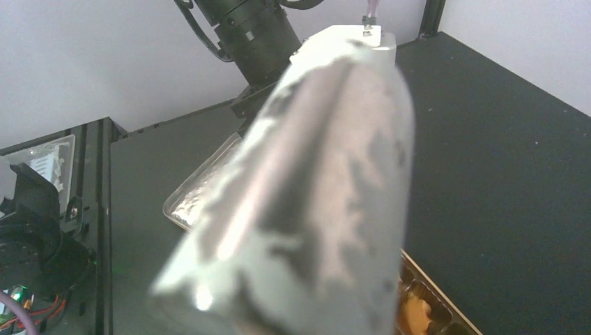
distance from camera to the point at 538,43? 50.8cm.
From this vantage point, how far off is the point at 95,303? 33.5cm.
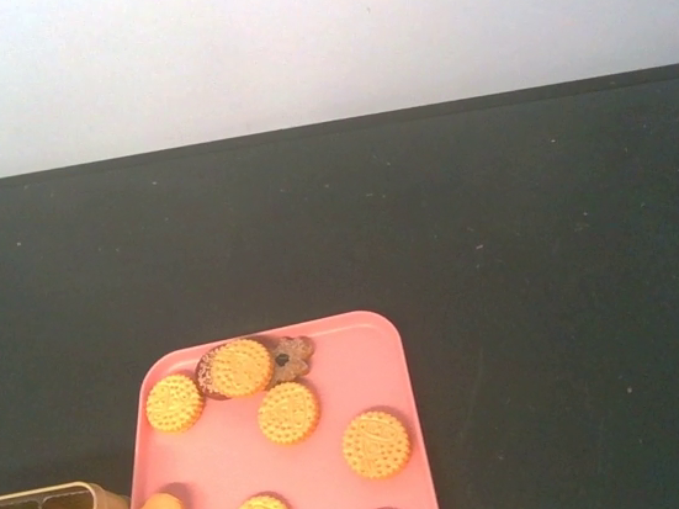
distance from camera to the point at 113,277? 52.6cm.
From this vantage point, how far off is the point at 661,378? 36.7cm.
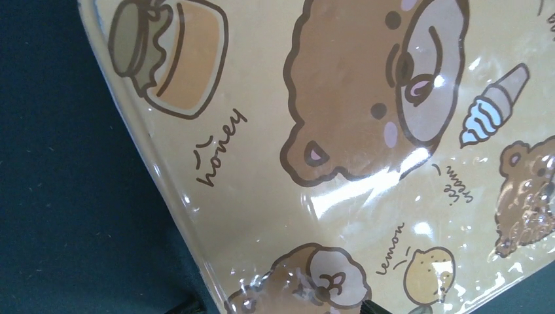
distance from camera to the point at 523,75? 11.2cm.
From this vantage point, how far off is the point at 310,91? 8.9cm.
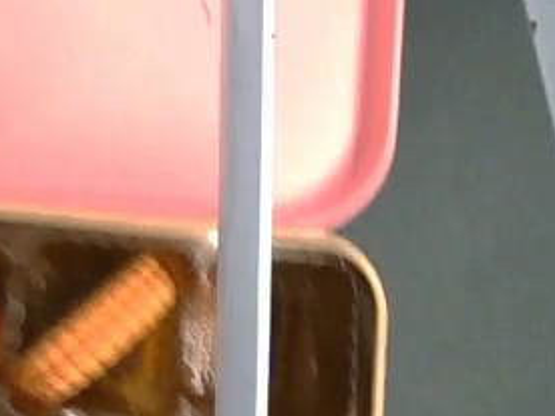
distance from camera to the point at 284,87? 26.8cm.
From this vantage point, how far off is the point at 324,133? 27.0cm.
